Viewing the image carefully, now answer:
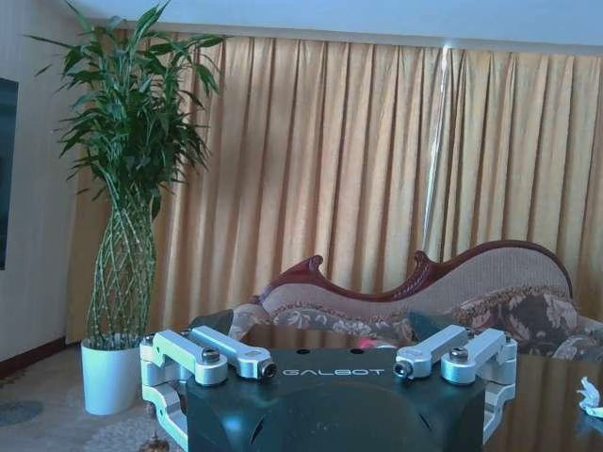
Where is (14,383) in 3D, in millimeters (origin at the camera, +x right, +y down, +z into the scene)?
(-1648, 878, 2107)

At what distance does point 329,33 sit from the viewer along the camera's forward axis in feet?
8.047

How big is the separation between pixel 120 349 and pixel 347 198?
1632 mm

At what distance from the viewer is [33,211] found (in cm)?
229.0

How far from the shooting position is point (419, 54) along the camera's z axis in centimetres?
250.4

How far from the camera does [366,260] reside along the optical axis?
2540 millimetres

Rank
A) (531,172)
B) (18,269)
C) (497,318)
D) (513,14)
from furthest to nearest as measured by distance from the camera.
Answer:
(531,172) > (18,269) > (513,14) > (497,318)

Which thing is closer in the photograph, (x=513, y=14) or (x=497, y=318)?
(x=497, y=318)

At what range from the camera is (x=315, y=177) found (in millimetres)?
2571

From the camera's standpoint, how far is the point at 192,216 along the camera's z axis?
2.619m

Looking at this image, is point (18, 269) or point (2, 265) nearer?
point (2, 265)

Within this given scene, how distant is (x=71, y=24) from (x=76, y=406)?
7.808 ft

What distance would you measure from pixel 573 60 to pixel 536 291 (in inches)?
69.24

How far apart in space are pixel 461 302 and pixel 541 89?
1652mm

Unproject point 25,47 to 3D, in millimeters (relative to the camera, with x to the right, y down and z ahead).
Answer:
(-1604, -1062, 2137)

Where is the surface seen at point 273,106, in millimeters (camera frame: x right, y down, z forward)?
(-202, -862, 2579)

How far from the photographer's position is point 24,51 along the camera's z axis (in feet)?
6.997

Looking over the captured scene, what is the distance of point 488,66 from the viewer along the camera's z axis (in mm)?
2504

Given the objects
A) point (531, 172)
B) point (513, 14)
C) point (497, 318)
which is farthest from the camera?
point (531, 172)

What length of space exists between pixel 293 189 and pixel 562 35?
1.831m

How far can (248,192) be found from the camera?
2.602 m

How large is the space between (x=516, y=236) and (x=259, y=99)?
198.1 centimetres

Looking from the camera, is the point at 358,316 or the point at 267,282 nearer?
the point at 358,316
